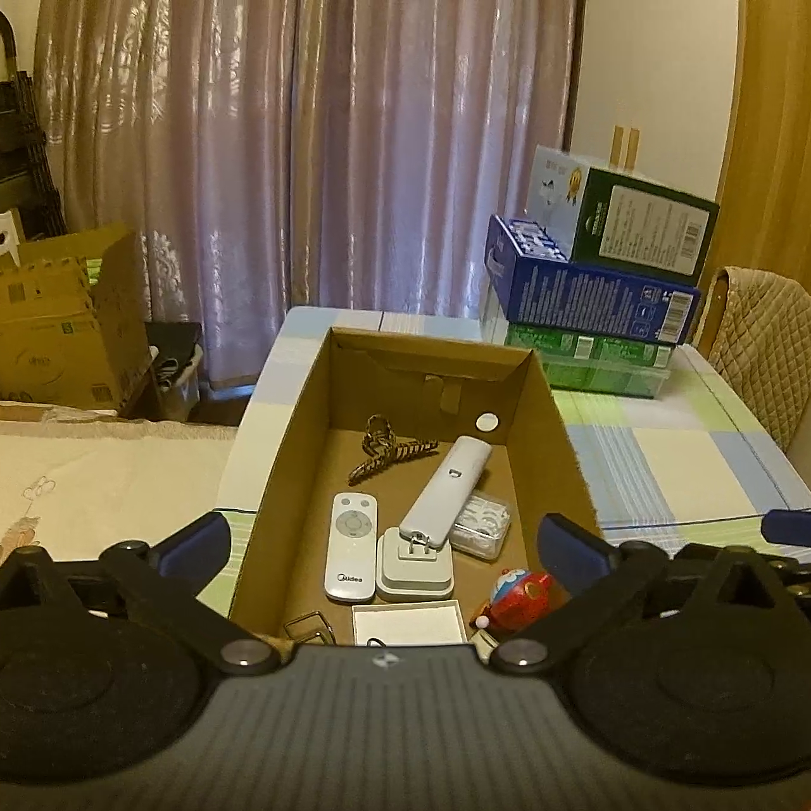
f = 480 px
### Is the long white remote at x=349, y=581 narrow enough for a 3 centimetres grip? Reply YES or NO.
NO

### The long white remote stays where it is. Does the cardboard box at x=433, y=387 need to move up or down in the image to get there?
Down

